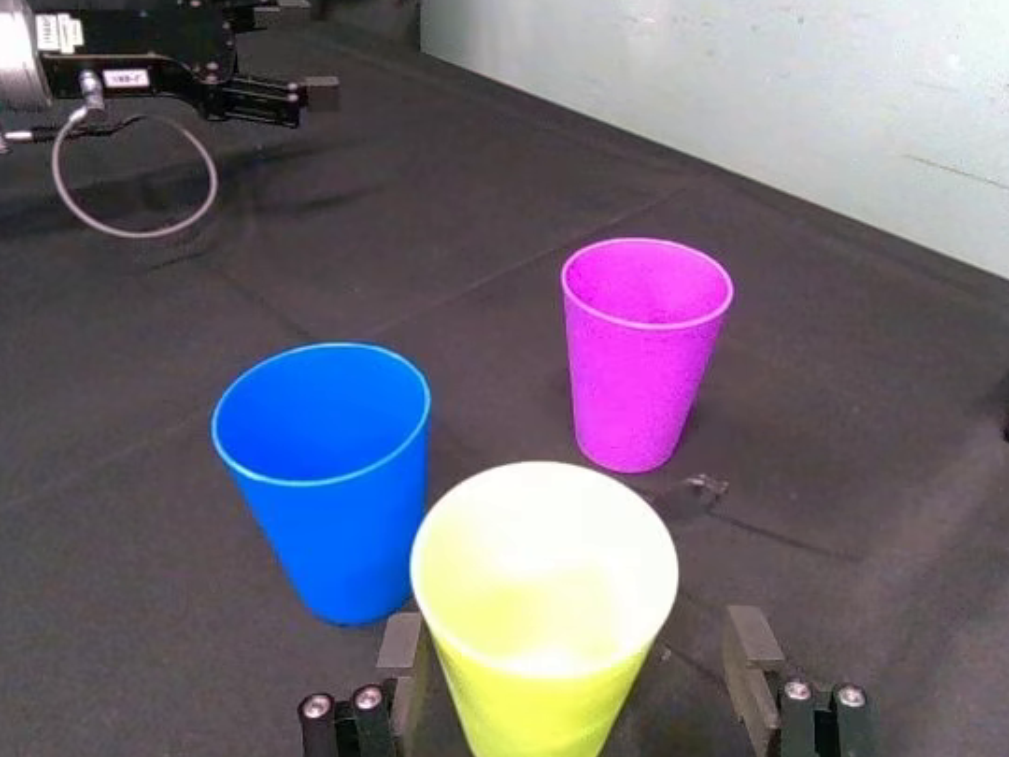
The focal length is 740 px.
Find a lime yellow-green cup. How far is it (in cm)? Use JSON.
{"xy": [544, 567], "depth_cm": 21.1}
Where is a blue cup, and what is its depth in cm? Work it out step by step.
Pixel: (320, 430)
Opposite edges: (308, 604), (326, 345)
Size in pixels = √((326 - 308)² + (604 - 345)²) = 260 px
Physical size ≈ 8.7 cm
Distance from the camera = focal length · physical size / size in pixels = 740 · 8.7 / 260 = 24.8 cm
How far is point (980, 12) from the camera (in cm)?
61.2
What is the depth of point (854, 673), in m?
0.244
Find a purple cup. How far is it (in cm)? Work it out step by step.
Pixel: (647, 303)
Opposite edges: (648, 240), (648, 470)
Size in pixels = 470 - 240 = 230 px
Physical size ≈ 9.5 cm
Distance from the camera = focal length · physical size / size in pixels = 740 · 9.5 / 230 = 30.6 cm
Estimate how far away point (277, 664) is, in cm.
24.3
